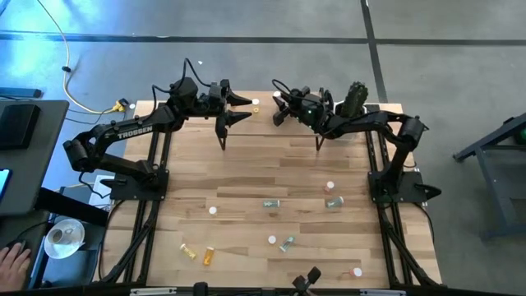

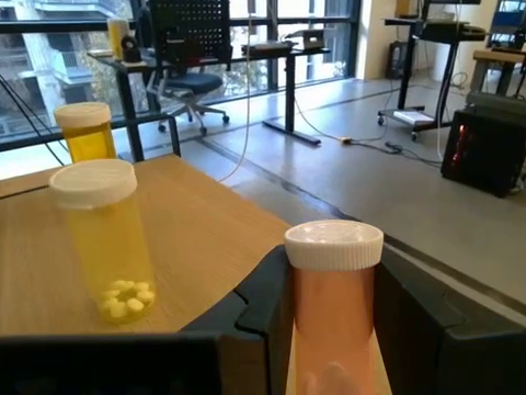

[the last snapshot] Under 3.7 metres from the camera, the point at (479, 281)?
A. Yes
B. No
A. Yes
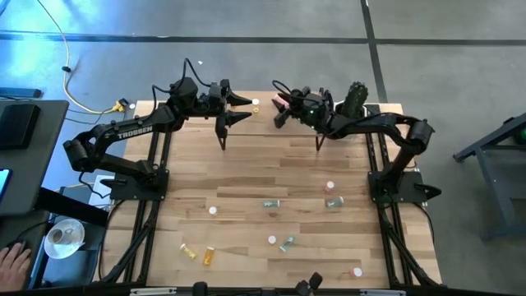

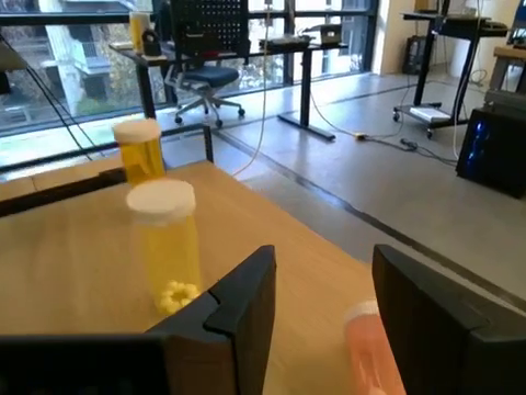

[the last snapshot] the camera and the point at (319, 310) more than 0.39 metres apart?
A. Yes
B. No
B. No
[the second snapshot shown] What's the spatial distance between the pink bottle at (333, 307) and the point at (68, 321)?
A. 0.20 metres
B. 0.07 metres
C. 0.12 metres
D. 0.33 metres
C. 0.12 metres
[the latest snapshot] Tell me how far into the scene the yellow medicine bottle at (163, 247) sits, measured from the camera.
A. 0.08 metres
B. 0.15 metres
B. 0.15 metres
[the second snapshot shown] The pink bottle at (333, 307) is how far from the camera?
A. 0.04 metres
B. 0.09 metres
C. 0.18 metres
B. 0.09 metres
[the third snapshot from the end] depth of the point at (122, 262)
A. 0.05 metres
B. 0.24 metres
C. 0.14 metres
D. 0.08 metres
C. 0.14 metres
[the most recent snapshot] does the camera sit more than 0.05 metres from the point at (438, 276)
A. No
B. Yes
B. Yes
